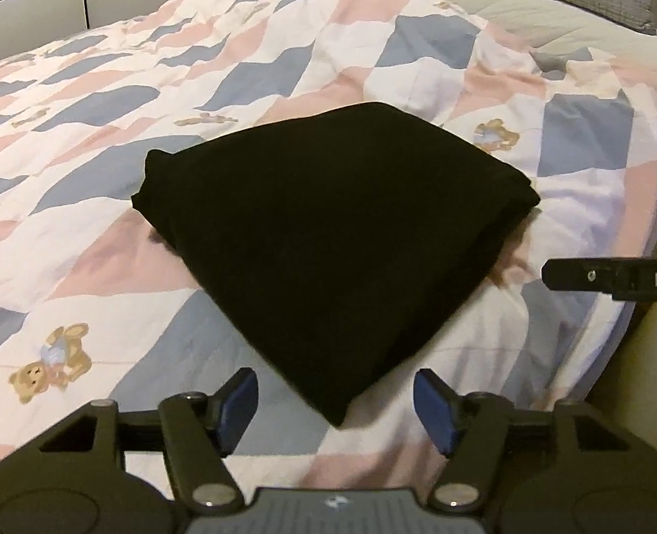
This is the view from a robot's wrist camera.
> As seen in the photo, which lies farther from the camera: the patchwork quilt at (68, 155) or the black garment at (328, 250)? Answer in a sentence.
The farther one is the patchwork quilt.
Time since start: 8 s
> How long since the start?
8 seconds
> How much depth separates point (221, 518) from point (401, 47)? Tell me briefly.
About 18.0 inches.
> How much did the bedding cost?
Can't tell from the photo
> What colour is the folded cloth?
Black
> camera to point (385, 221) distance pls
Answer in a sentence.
Its depth is about 11.5 inches.
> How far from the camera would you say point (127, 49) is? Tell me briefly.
Estimated at 30.5 inches.
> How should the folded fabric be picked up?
Gently, keeping its folds together
